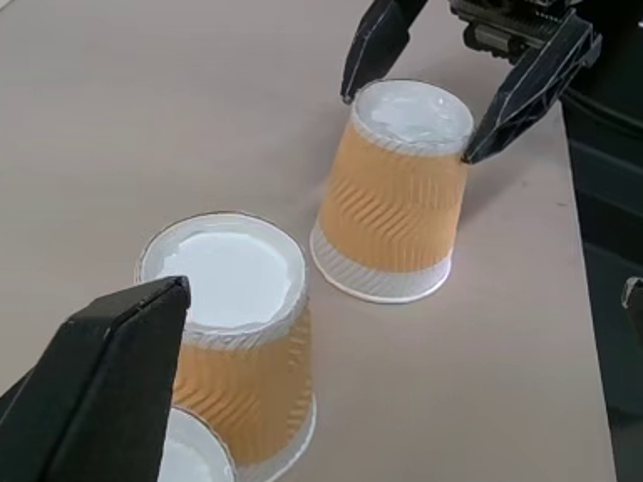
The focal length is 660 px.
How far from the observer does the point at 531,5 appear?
0.291 m

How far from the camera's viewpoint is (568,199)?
38.7cm

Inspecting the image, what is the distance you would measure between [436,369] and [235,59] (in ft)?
0.858

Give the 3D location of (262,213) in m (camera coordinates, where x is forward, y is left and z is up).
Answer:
(0.347, 0.030, 0.014)

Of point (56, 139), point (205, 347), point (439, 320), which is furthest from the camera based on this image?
point (56, 139)

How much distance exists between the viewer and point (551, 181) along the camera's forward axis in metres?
0.398

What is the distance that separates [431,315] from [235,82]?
20.9 centimetres

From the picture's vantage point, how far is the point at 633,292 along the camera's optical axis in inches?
3.96

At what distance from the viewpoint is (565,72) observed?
0.270 m

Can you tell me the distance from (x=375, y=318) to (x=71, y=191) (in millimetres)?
168

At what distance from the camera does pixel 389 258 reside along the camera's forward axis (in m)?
0.301

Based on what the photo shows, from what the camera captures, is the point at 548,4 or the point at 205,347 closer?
the point at 205,347

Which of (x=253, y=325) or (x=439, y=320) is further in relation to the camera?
(x=439, y=320)

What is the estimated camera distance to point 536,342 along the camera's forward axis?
30.9cm

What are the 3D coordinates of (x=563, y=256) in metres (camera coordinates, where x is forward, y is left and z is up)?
(0.352, -0.131, -0.008)

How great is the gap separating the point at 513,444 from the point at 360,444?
6.4 cm

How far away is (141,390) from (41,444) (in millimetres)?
20

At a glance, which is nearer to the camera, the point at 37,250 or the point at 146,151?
the point at 37,250

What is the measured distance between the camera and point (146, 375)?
0.275 feet

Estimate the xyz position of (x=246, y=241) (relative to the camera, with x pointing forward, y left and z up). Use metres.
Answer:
(0.217, 0.024, 0.000)

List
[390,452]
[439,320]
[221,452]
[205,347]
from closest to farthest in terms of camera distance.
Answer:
[221,452]
[205,347]
[390,452]
[439,320]

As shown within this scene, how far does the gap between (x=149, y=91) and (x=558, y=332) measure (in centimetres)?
27.6

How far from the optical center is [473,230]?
359mm
